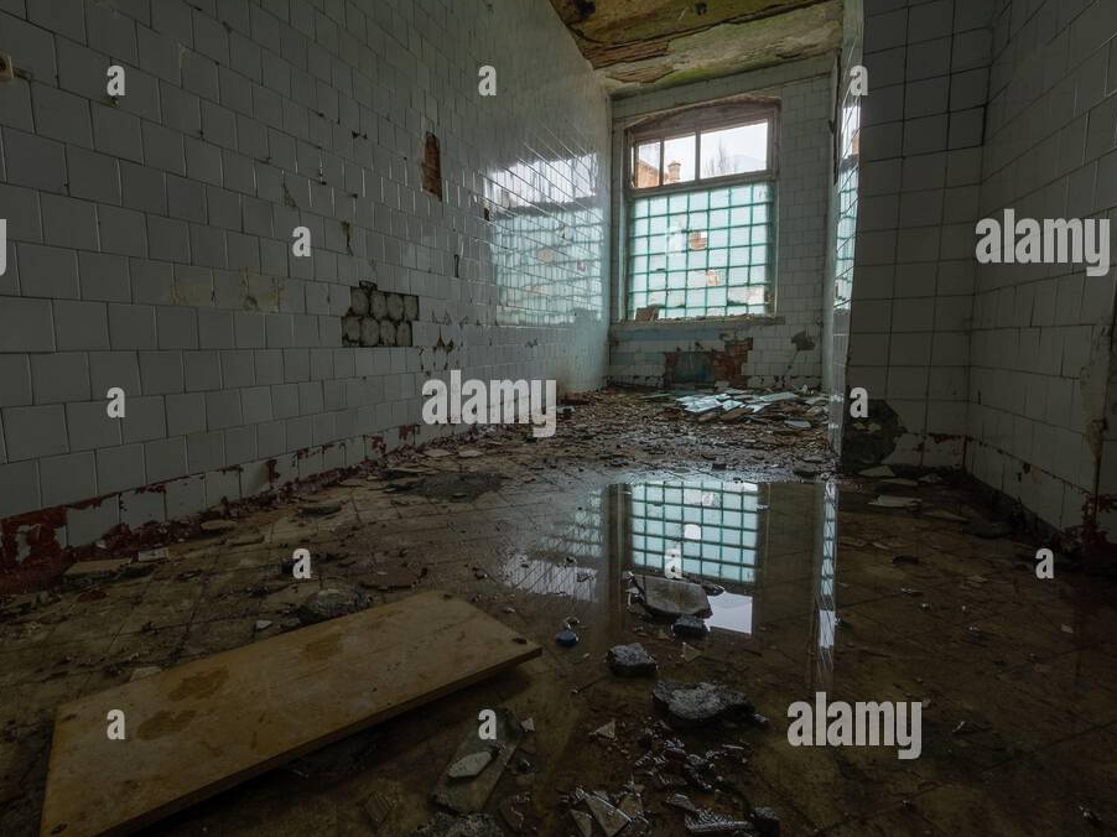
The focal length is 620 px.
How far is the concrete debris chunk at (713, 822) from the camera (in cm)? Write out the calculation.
Opposite edges: (683, 823), (751, 823)
Real size ≈ 12.1 cm
Size in the image = 751 - 683 = 68 px
Depth = focal length * real size / size in the image = 620 * 12.1 / 68 = 110.3 cm
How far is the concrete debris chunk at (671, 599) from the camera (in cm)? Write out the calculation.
Opposite edges: (635, 594), (710, 603)
Real size ≈ 24.9 cm
Size in the image = sqrt((710 - 635)^2 + (603 - 594)^2) = 76 px
Depth = focal length * real size / size in the image = 620 * 24.9 / 76 = 203.1 cm
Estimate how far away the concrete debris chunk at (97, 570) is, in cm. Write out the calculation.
Opposite edges: (65, 571), (129, 566)
Real size ≈ 25.3 cm
Size in the image = sqrt((129 - 65)^2 + (571 - 566)^2) = 64 px
Depth = focal length * real size / size in the image = 620 * 25.3 / 64 = 245.1 cm
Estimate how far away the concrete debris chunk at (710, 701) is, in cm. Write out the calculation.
Opposite edges: (654, 703), (752, 704)
Real size ≈ 22.7 cm
Size in the image = sqrt((752 - 654)^2 + (704 - 703)^2) = 98 px
Depth = focal length * real size / size in the image = 620 * 22.7 / 98 = 143.6 cm
